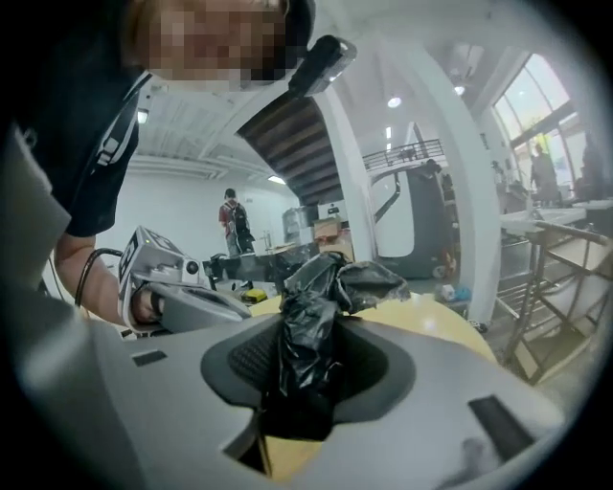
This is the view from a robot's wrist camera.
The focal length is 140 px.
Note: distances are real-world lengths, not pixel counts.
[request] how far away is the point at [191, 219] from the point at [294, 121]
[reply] About 8.1ft.
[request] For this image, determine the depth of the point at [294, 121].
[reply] About 5.6ft.
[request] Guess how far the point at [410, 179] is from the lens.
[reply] About 3.4ft.
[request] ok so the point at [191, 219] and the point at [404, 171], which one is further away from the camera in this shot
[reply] The point at [191, 219].
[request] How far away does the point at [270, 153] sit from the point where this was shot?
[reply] About 7.3ft.
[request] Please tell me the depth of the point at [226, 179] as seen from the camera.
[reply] About 10.0ft.
